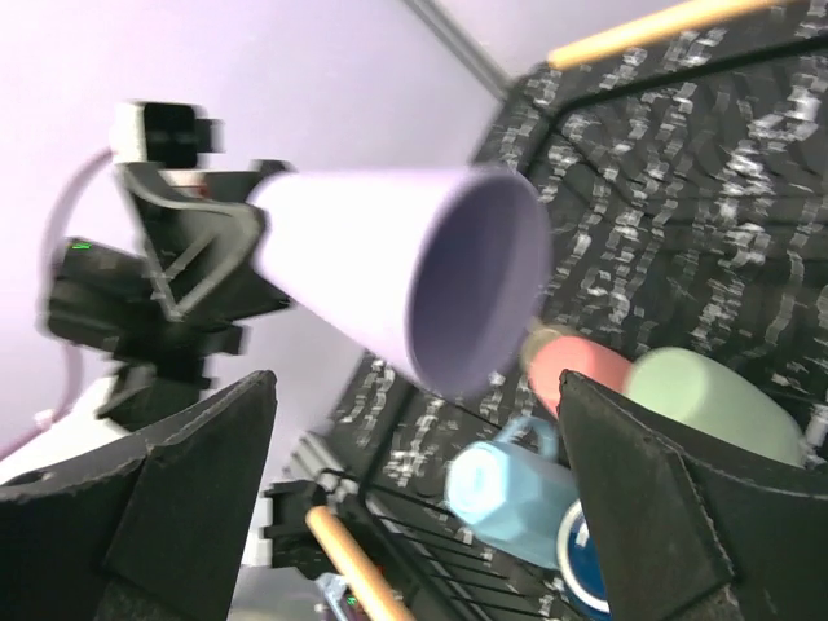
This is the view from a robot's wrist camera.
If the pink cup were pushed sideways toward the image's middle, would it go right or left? left
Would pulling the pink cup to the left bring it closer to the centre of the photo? yes
